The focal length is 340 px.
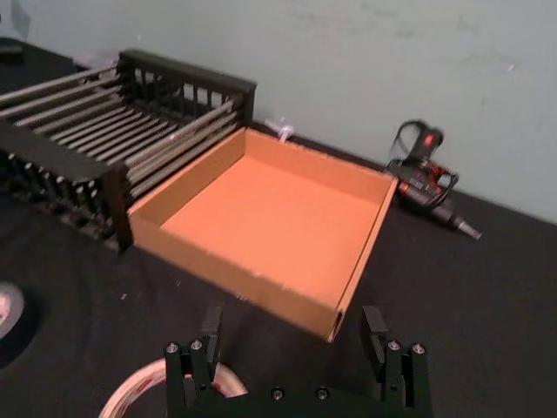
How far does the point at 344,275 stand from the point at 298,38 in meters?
0.33

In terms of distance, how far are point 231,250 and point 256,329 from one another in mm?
86

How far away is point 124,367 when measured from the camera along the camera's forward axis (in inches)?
9.10

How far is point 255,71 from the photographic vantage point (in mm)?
512

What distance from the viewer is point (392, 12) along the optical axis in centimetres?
38.8

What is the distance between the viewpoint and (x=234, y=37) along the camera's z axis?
500 millimetres

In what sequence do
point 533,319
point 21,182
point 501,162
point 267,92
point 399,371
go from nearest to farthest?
point 399,371 < point 533,319 < point 21,182 < point 501,162 < point 267,92

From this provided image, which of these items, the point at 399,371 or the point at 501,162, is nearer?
the point at 399,371

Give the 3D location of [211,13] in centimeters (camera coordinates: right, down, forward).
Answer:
(-10.0, -29.4, 49.8)

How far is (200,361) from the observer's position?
5.88 inches

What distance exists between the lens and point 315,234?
0.35m

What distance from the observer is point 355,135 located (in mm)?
488

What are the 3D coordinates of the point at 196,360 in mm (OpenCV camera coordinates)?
(-37, 64, 150)

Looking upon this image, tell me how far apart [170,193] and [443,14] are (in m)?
0.35

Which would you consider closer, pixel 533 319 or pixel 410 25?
pixel 533 319

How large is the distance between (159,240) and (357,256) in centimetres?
18.4

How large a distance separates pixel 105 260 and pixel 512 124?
0.45 m

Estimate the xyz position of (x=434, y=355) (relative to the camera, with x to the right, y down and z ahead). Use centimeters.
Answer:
(11.8, 10.9, 26.1)

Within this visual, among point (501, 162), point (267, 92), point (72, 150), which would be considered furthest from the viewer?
point (267, 92)

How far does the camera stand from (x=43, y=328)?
0.25m

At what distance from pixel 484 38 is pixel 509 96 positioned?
0.226ft

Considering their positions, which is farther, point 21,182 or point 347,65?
point 347,65

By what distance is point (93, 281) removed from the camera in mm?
282
